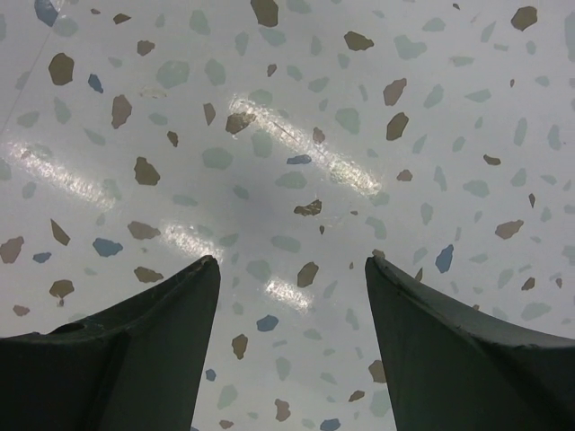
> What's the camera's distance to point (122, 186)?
About 228 mm from the camera.
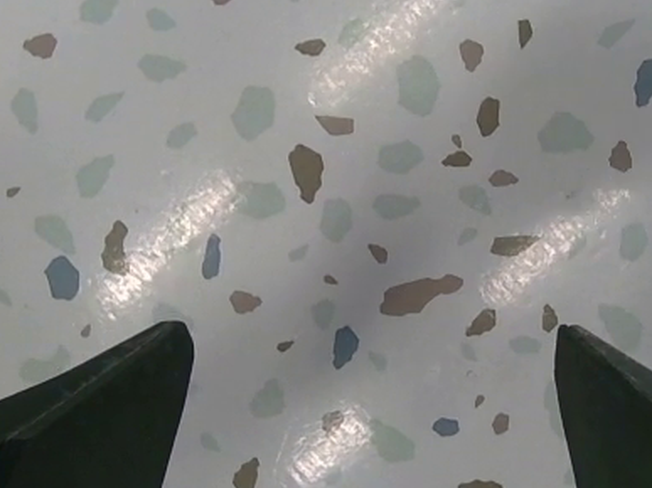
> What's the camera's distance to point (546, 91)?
About 227 mm from the camera.
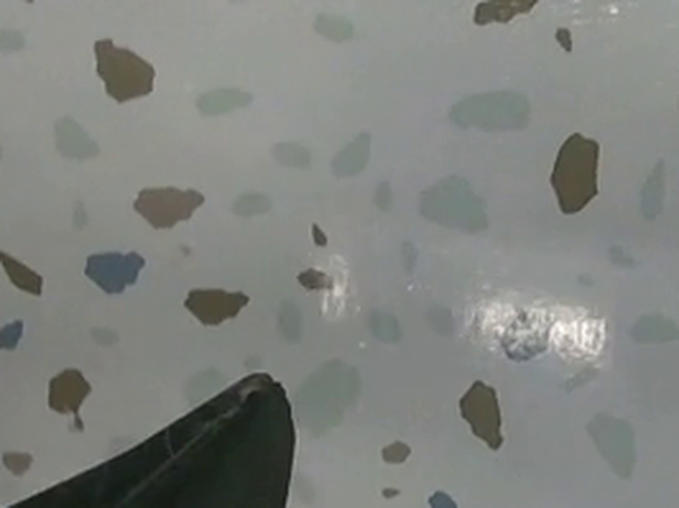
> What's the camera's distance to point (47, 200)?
About 307 mm from the camera.
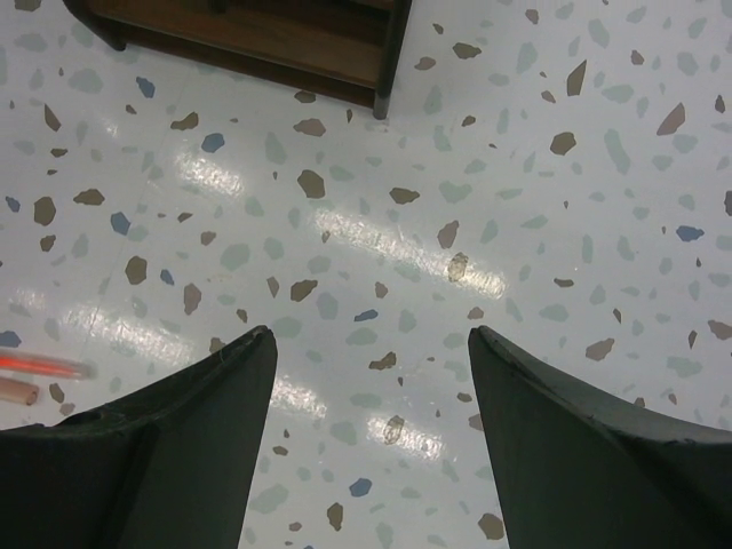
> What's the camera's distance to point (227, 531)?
About 102 mm from the camera.
